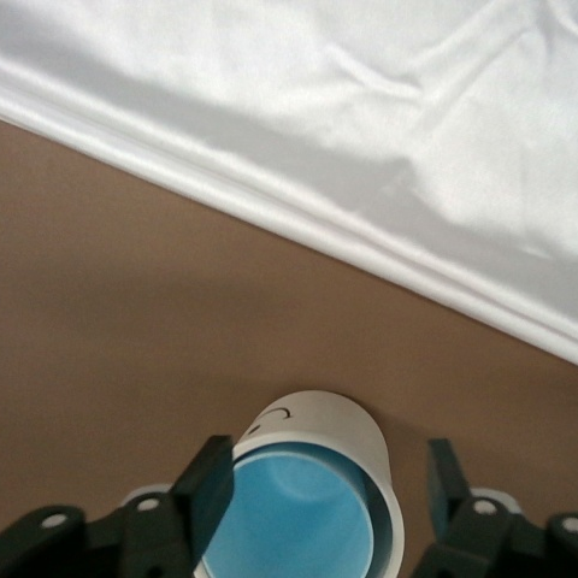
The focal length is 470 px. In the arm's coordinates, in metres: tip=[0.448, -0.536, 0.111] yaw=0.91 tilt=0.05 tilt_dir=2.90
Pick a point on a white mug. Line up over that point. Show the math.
White mug: at (331, 431)
Where the gripper would land: (337, 433)
Gap right in the image ≈ -0.002 m
Gap up in the image ≈ 0.000 m
Image right, in the arm's axes = (cos(yaw), sin(yaw)) = (cos(0.91), sin(0.91)) = (0.614, 0.790)
Image up, in the arm's axes = (-sin(yaw), cos(yaw)) = (-0.790, 0.614)
Move = gap right × image right + gap up × image up = -0.002 × (0.614, 0.790) + 0.000 × (-0.790, 0.614) = (-0.001, -0.002) m
Goal = tip + move = (0.448, -0.536) + (-0.001, -0.002) = (0.447, -0.538) m
Distance to move = √((-0.001)² + (-0.002)²) = 0.002 m
Lined up before moving (within 0.02 m)? 0.002 < 0.02, so yes
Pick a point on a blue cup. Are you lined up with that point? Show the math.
Blue cup: at (293, 520)
Where the gripper would land: (337, 433)
Gap right in the image ≈ -0.021 m
Gap up in the image ≈ -0.043 m
Image right, in the arm's axes = (cos(yaw), sin(yaw)) = (cos(0.91), sin(0.91)) = (0.614, 0.790)
Image up, in the arm's axes = (-sin(yaw), cos(yaw)) = (-0.790, 0.614)
Move = gap right × image right + gap up × image up = -0.021 × (0.614, 0.790) + (-0.043) × (-0.790, 0.614) = (0.021, -0.043) m
Goal = tip + move = (0.448, -0.536) + (0.021, -0.043) = (0.469, -0.579) m
Distance to move = √(0.021² + (-0.043)²) = 0.048 m
Lined up (within 0.02 m)? 0.048 ≥ 0.02, so no
